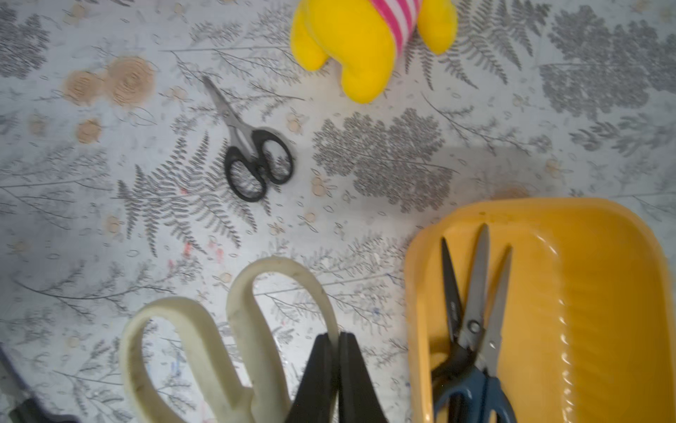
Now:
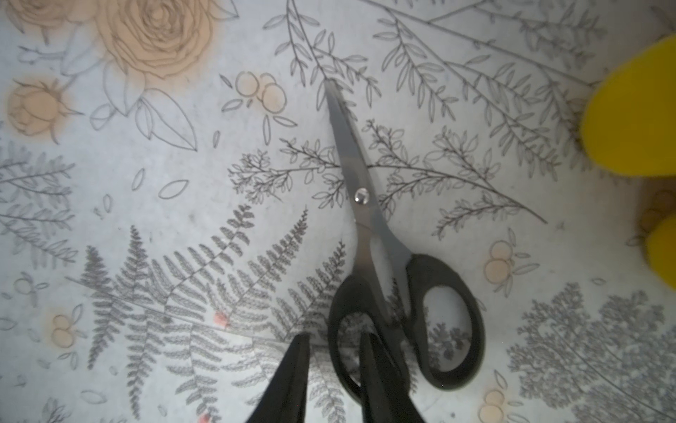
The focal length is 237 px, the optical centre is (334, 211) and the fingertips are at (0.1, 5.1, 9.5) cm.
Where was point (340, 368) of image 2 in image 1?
[237, 191]
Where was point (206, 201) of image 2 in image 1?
[164, 142]
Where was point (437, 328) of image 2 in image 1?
[278, 159]
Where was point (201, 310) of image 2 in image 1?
[173, 190]
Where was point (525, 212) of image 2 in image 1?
[294, 99]
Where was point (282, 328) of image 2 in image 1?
[211, 184]
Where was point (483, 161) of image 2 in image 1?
[269, 87]
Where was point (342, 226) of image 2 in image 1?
[223, 131]
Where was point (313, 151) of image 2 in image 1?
[202, 107]
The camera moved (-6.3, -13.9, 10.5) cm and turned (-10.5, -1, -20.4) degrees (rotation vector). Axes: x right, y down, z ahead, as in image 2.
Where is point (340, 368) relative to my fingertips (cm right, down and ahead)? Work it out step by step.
Same point in image 1: (237, 191)
Lens distortion: small
Corrected for the turn = (237, 191) rotated by (10.5, 1, 20.4) degrees = (259, 114)
Disparity in y = 114 - 368 = -254 px
Pixels from centre = 114 - 211 = -97 px
Depth = (focal length × move down - pixels from centre × move ahead) / disparity = (237 × (-13.9) - (-97) × 10.5) / (-254) = (-3294.3 - (-1018.5)) / (-254) = -2275.8 / (-254) = 9.0 cm
Right of the camera ≈ 0.2 cm
Down from the camera ≈ 5.5 cm
Offset = (right, down, depth) - fingertips = (0.2, 5.5, 9.0) - (0.1, 5.1, 9.5) = (0.1, 0.4, -0.5) cm
Would the fingertips close on that exact spot? yes
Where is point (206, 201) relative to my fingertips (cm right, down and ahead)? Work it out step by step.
Same point in image 1: (164, 142)
Lens distortion: small
Corrected for the turn = (164, 142) rotated by (10.5, 1, 20.4) degrees = (199, 32)
Disparity in y = 32 - 201 = -169 px
Pixels from centre = 32 - 211 = -179 px
Depth = (focal length × move down - pixels from centre × move ahead) / disparity = (237 × (-13.9) - (-179) × 10.5) / (-169) = (-3294.3 - (-1879.5)) / (-169) = -1414.8 / (-169) = 8.4 cm
Right of the camera = (x - centre x) × depth / focal length = (206 - 334) × 8.4 / 237 = -4.5 cm
Down from the camera = (y - centre y) × depth / focal length = (201 - 211) × 8.4 / 237 = -0.4 cm
Offset = (right, down, depth) - fingertips = (-4.5, -0.4, 8.4) - (0.1, 5.1, 9.5) = (-4.6, -5.5, -1.1) cm
Would the fingertips close on that exact spot? no
